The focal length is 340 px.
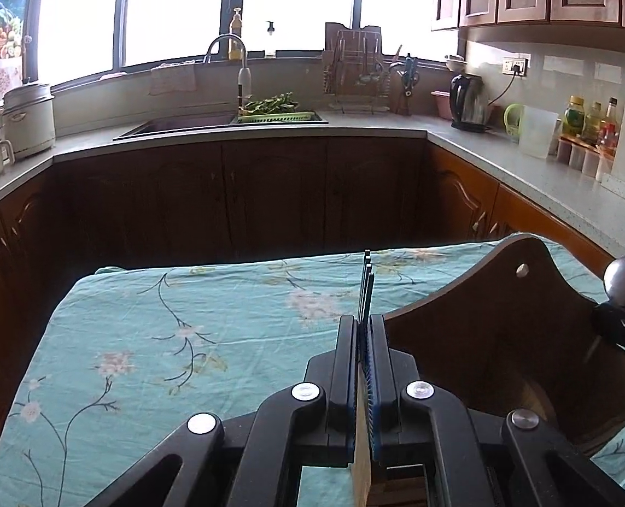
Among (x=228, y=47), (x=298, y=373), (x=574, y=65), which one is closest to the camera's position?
(x=298, y=373)

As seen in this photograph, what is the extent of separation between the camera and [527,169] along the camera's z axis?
2.519 feet

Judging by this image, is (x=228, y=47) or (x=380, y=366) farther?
(x=228, y=47)

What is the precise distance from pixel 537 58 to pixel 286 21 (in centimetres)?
127.2

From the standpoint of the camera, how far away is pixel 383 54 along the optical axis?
148.3 cm

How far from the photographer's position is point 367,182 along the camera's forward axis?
47.36 inches

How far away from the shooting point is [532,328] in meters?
0.148

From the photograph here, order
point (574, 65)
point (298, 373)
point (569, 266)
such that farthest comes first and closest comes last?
1. point (574, 65)
2. point (569, 266)
3. point (298, 373)

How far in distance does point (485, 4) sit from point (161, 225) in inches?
64.00

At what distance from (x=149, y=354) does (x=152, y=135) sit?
100.2 cm

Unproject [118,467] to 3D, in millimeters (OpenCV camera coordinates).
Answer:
(-164, 172, 199)

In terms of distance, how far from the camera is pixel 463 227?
3.177 feet

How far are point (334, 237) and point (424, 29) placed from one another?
135.4 cm

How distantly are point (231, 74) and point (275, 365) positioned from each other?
153.5cm

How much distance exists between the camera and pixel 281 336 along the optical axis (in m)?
0.340

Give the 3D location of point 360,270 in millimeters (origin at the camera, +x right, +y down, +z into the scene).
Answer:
(61, 22, 437)

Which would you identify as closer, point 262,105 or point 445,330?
point 445,330

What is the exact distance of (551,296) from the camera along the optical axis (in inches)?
5.59

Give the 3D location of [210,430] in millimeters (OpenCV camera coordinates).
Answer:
(-25, 40, 68)

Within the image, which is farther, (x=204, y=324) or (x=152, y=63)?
(x=152, y=63)

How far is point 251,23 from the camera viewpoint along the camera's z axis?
4.765 ft

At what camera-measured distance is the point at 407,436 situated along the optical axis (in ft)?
0.225

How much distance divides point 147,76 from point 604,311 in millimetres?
1858
